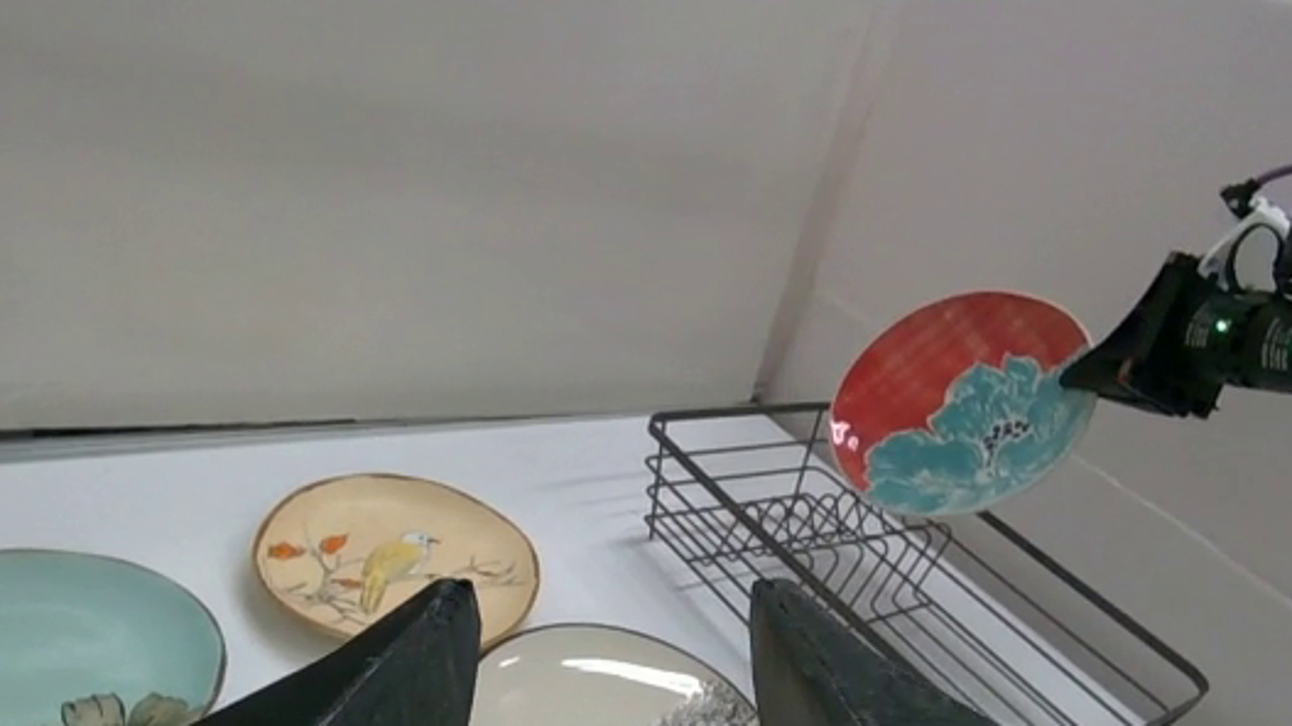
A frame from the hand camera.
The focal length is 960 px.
Set the gripper width for the red-and-teal plate: how wide is it in centimetres? -> 20.8
Distance of the rack @ (964,599) relative to the red-and-teal plate @ (952,413) in centimetres? -> 24.9
Say the depth of the rack. [centimetres] -> 91.7
How much distance separates the camera from the red-and-teal plate in centimetres? -> 74.3
